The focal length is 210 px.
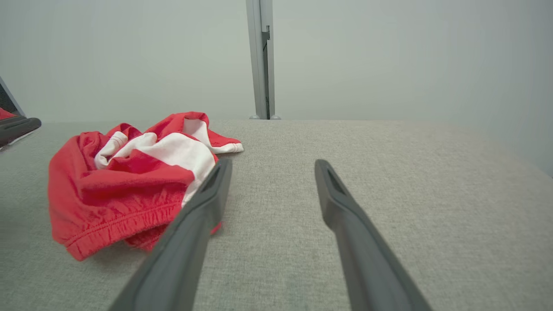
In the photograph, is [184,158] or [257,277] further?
[184,158]

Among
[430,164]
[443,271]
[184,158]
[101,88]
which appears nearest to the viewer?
[443,271]

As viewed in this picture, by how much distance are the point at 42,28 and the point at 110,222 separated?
0.877 meters

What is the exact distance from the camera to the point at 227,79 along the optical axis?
25.17 inches

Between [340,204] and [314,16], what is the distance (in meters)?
0.586

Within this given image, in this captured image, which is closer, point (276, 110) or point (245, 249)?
point (245, 249)

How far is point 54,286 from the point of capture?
5.86 inches

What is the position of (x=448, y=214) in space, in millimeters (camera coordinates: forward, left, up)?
(195, -165, -60)

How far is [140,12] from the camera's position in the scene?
56.5 centimetres

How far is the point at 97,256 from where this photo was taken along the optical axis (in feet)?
0.552

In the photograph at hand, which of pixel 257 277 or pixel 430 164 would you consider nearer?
pixel 257 277

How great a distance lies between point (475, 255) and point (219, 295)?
20.2cm

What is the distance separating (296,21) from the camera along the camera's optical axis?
21.32 inches

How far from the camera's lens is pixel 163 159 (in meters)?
0.207

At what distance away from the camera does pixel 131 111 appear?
0.734m

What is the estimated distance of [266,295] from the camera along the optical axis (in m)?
0.144

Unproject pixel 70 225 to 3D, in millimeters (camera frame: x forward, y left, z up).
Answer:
(141, 143, -51)

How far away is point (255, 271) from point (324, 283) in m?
0.051

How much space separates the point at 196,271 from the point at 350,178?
206 millimetres

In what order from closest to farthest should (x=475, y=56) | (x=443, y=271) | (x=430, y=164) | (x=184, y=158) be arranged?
(x=443, y=271) → (x=184, y=158) → (x=430, y=164) → (x=475, y=56)

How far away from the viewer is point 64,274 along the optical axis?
0.515ft

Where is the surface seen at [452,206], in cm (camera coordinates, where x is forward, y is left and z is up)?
(20.3, -17.6, -5.4)

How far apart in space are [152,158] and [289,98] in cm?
51.0
